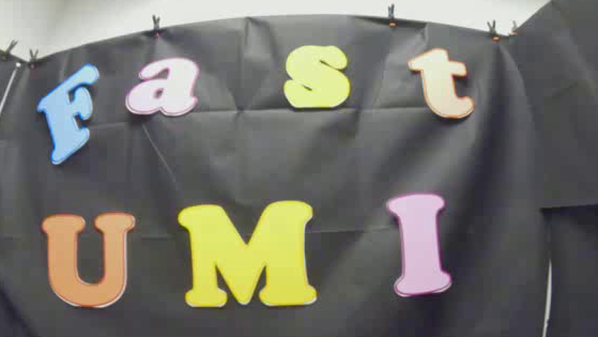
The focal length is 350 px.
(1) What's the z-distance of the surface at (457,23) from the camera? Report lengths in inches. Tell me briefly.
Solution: The surface at (457,23) appears at a camera distance of 45.4 in.
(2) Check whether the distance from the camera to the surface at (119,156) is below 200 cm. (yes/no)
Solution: yes
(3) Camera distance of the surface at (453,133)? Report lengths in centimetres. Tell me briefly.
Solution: The surface at (453,133) has a depth from the camera of 94.8 cm.
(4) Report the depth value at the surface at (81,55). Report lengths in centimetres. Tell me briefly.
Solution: The estimated depth of the surface at (81,55) from the camera is 106.0 cm.
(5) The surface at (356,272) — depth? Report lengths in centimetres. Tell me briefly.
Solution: The surface at (356,272) is at a depth of 82.7 cm.
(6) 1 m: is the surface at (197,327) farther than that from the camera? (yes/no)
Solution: no
